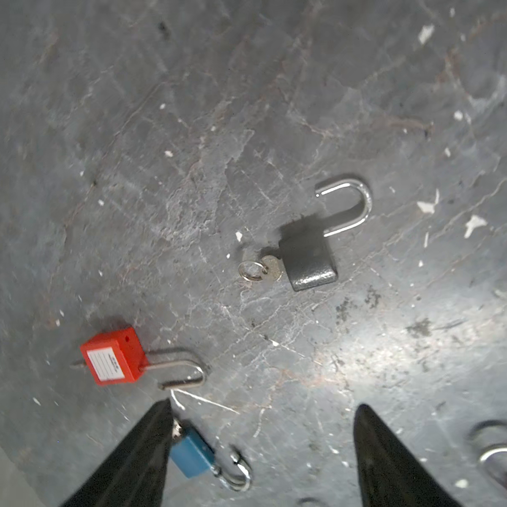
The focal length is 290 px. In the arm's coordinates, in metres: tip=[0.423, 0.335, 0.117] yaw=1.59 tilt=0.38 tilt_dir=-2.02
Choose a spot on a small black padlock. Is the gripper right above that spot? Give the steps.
Small black padlock: at (308, 259)
Where the gripper would land: (311, 289)
Error right in the image ≈ -0.001 m
Error up in the image ≈ 0.024 m
Image right, in the arm's axes = (cos(yaw), sin(yaw)) = (cos(1.59), sin(1.59)) = (-0.019, 1.000)
Image up, in the arm's axes = (-sin(yaw), cos(yaw)) = (-1.000, -0.019)
Move = error right · image right + error up · image up = -0.001 · (-0.019, 1.000) + 0.024 · (-1.000, -0.019) = (-0.024, -0.001) m
Goal = tip + move = (0.423, 0.335) + (-0.024, -0.001) = (0.399, 0.334) m
Length of the move = √((-0.024)² + (-0.001)²) = 0.024 m
Lined up (within 0.02 m)? 0.024 ≥ 0.02, so no
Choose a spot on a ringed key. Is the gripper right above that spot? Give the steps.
Ringed key: at (265, 267)
Where the gripper would land: (311, 289)
Error right in the image ≈ -0.029 m
Error up in the image ≈ 0.014 m
Image right, in the arm's axes = (cos(yaw), sin(yaw)) = (cos(1.59), sin(1.59)) = (-0.019, 1.000)
Image up, in the arm's axes = (-sin(yaw), cos(yaw)) = (-1.000, -0.019)
Move = error right · image right + error up · image up = -0.029 · (-0.019, 1.000) + 0.014 · (-1.000, -0.019) = (-0.013, -0.029) m
Goal = tip + move = (0.423, 0.335) + (-0.013, -0.029) = (0.410, 0.306) m
Length of the move = √((-0.013)² + (-0.029)²) = 0.032 m
Lined up (within 0.02 m)? 0.032 ≥ 0.02, so no
